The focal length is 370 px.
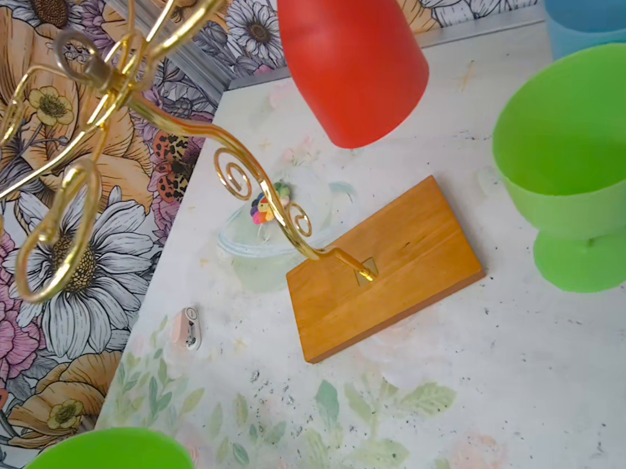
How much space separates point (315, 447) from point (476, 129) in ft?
1.243

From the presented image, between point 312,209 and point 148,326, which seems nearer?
point 312,209

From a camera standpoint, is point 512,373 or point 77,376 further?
point 77,376

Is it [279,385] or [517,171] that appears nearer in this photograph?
[517,171]

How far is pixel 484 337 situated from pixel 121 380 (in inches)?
25.55

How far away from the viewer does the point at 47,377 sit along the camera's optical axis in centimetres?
65.9

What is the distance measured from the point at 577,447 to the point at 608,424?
0.027 metres

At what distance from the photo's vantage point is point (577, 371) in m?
0.297

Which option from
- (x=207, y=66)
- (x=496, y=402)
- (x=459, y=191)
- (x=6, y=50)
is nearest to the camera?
(x=496, y=402)

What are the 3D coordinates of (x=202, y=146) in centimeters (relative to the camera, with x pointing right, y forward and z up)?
(-25.4, 86.9, 18.0)

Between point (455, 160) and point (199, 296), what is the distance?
0.437 meters

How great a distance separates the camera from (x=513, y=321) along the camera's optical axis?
1.107 ft

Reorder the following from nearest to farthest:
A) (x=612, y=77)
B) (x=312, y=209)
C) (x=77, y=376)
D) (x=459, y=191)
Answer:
(x=612, y=77)
(x=459, y=191)
(x=312, y=209)
(x=77, y=376)

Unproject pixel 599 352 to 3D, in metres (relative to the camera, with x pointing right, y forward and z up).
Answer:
(0.225, 0.295, -0.088)

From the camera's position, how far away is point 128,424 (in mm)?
613

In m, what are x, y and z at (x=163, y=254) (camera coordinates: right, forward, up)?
(-0.308, 0.745, -0.042)

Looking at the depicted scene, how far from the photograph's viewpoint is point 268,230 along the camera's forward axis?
1.905ft

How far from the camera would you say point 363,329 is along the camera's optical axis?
0.397 m

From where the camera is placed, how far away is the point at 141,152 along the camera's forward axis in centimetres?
76.6

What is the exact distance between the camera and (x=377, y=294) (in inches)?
15.90

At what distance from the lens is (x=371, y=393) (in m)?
0.385

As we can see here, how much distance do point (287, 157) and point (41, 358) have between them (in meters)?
0.572

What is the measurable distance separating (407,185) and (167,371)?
0.470 metres
